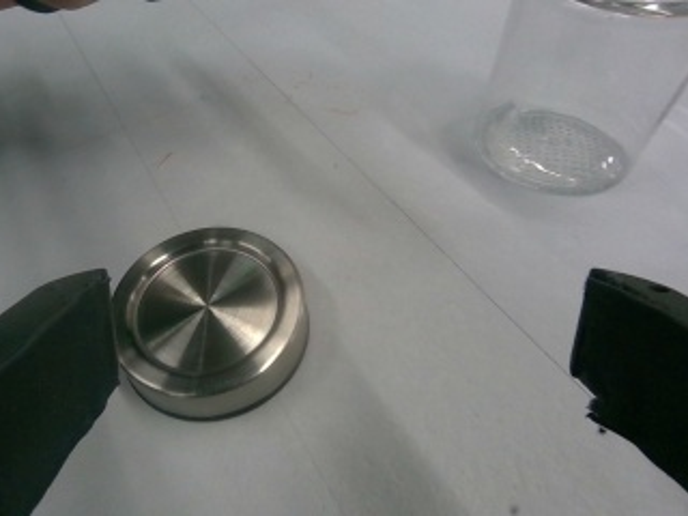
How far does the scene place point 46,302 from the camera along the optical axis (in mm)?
70

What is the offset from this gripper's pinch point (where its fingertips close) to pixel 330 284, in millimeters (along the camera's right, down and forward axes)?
(-4, 5, 82)

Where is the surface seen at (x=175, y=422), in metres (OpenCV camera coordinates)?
(-0.059, 0.057, 0.158)

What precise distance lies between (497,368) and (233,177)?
15.0cm

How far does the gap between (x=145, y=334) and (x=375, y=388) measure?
0.08 meters

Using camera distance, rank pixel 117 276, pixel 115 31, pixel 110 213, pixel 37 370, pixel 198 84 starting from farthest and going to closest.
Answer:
pixel 115 31 > pixel 198 84 > pixel 110 213 > pixel 117 276 > pixel 37 370

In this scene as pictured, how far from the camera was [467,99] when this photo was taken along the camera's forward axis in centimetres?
27.6

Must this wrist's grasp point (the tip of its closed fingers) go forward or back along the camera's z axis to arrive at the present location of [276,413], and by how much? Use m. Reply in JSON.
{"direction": "forward", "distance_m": 0.049}

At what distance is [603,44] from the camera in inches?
7.13

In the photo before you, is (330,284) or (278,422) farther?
(330,284)

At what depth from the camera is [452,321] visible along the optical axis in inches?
7.32

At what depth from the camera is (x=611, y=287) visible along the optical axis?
0.08 meters

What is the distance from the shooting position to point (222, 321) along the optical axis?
162 mm

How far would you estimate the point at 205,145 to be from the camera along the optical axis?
0.814 feet

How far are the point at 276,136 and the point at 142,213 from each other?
0.272 feet

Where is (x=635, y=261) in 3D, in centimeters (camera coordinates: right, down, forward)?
(12.1, 0.1, 20.6)

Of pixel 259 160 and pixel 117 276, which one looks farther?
pixel 259 160

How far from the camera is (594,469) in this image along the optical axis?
15.4 centimetres

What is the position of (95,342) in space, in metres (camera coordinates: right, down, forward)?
(-0.042, 0.014, 0.075)

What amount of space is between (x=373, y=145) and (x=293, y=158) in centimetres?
4.3

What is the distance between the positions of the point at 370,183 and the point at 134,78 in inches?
6.87

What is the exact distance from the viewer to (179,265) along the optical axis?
176 millimetres

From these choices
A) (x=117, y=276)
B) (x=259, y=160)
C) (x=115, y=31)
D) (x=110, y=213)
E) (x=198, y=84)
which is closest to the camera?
(x=117, y=276)

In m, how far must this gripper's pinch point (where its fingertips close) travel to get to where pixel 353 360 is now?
0.07

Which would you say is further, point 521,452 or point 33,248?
point 33,248

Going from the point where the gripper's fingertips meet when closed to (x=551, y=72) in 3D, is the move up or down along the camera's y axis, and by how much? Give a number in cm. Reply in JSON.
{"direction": "up", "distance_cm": 8.0}

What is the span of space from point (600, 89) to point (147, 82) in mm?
246
